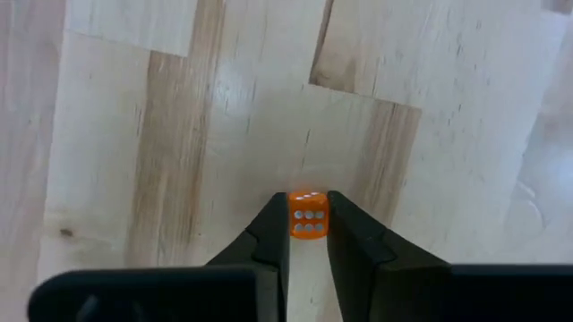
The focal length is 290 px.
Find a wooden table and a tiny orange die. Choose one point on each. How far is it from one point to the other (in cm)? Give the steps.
Wooden table: pixel (180, 107), depth ≈ 10.4 cm
Tiny orange die: pixel (309, 215), depth ≈ 10.1 cm
Gap in the image plane ≈ 6.0 cm
Depth gap = 10.4 - 10.1 = 0.3 cm
Distance = √(gap in the image plane² + depth gap²) = √(6.0² + 0.3²) = 6.0 cm
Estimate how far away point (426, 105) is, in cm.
10.7
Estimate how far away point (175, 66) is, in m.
0.102
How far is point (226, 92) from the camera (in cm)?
10.4
